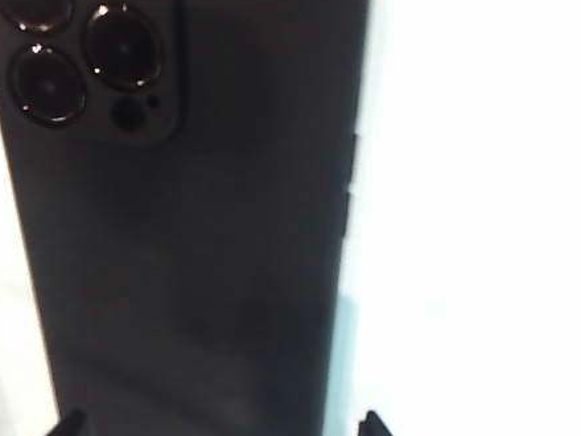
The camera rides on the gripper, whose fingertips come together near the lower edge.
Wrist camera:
> What is the phone near (186, 243)'s position relative to the fingertips, in the tool frame?
Left 14 mm; up 3 mm; forward 48 mm.
